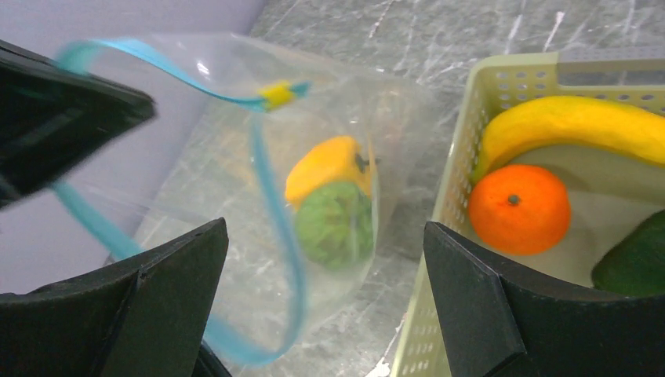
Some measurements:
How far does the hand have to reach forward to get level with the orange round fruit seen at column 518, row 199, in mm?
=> 75 mm
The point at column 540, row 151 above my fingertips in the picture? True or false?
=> true
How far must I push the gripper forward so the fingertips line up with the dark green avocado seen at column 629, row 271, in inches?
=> 0.9 in
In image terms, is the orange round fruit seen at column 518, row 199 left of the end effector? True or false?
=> false
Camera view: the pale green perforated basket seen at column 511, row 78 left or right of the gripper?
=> right
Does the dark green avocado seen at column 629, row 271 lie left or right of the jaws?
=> right
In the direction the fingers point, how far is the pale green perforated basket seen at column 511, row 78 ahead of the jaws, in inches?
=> 7.1 in
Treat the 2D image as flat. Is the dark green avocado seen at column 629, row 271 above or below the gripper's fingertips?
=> below
